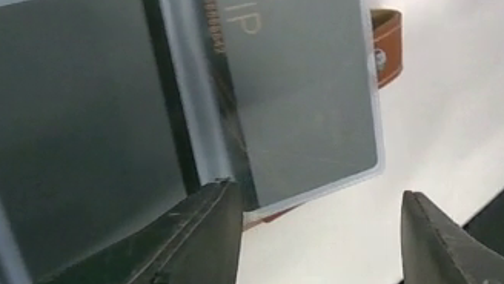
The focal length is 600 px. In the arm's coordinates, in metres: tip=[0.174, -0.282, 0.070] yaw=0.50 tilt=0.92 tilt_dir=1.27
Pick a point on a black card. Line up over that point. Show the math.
Black card: at (285, 11)
Spot straight below the gripper: (203, 145)
Error right in the image ≈ 0.033 m
Error up in the image ≈ 0.039 m
Image right, in the arm's axes = (cos(yaw), sin(yaw)) = (cos(0.50), sin(0.50)) = (0.878, 0.479)
Image up, in the arm's axes = (-sin(yaw), cos(yaw)) = (-0.479, 0.878)
Move = error right * image right + error up * image up = 0.033 * (0.878, 0.479) + 0.039 * (-0.479, 0.878) = (0.010, 0.050) m
Target = tip + move = (0.174, -0.282) + (0.010, 0.050) = (0.184, -0.232) m
Length of the move = sqrt(0.010^2 + 0.050^2) = 0.051 m
Lined up already (within 0.02 m)? 0.051 >= 0.02, so no
